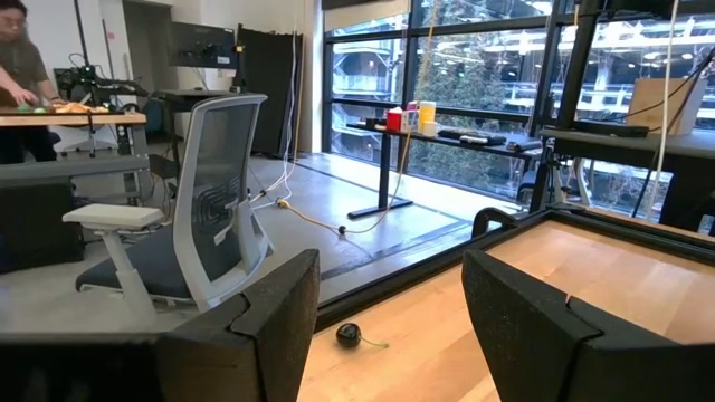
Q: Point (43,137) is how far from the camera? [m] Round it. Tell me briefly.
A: Along the camera's viewing axis, point (43,137) is 2.44 m out.
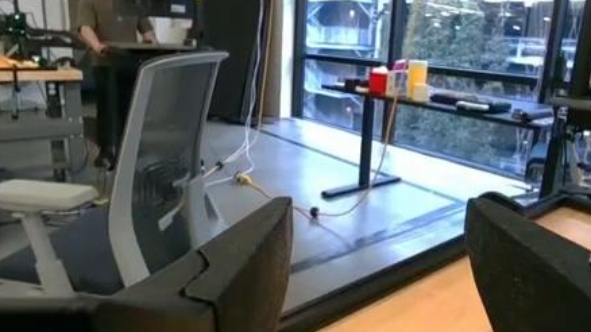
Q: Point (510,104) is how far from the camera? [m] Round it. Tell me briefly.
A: Along the camera's viewing axis, point (510,104) is 2.06 m out.
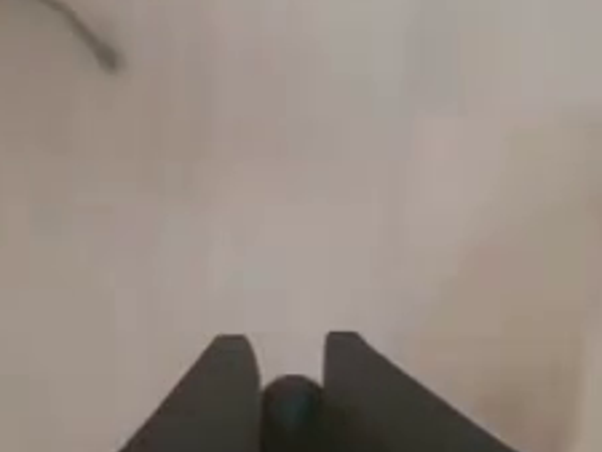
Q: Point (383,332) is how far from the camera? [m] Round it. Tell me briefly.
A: Along the camera's viewing axis, point (383,332) is 0.18 m out.
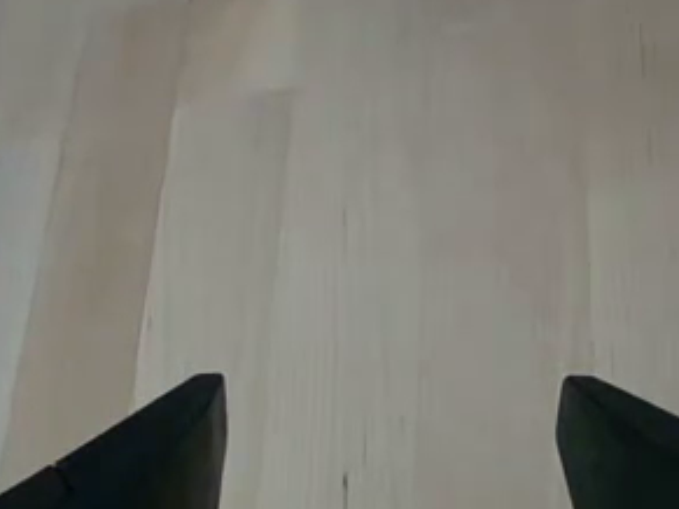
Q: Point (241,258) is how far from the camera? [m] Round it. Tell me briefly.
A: Along the camera's viewing axis, point (241,258) is 0.25 m out.
